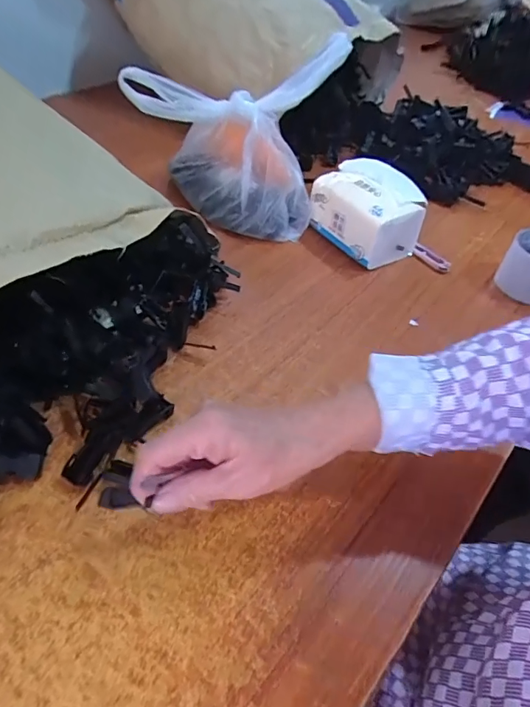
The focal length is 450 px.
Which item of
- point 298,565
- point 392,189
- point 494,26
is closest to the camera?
point 298,565

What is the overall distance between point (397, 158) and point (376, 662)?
28.21 inches

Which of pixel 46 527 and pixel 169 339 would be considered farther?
pixel 169 339

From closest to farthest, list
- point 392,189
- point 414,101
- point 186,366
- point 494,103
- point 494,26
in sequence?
1. point 186,366
2. point 392,189
3. point 414,101
4. point 494,103
5. point 494,26

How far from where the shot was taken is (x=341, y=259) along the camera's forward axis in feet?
2.010

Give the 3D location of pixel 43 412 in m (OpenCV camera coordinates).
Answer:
(-0.204, 0.055, 0.414)

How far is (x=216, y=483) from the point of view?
284 millimetres

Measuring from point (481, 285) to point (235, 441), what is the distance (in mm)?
471

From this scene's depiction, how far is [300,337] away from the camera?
503 millimetres

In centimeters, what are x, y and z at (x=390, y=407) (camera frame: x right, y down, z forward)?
(8.4, 3.7, 30.4)

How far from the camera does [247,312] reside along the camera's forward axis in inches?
20.56

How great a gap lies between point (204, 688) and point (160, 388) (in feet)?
0.829

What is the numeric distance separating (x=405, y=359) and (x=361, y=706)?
0.753 feet

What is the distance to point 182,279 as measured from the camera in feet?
1.688

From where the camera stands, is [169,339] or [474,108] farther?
[474,108]

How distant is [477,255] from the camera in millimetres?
641

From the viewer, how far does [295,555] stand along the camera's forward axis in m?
0.342

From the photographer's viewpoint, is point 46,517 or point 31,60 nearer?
point 46,517

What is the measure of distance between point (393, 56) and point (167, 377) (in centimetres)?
85.5

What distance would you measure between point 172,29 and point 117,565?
84.6 centimetres

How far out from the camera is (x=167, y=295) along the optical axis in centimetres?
52.2

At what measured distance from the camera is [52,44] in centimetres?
91.1

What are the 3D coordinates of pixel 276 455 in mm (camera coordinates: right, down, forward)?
(7, 66, 286)
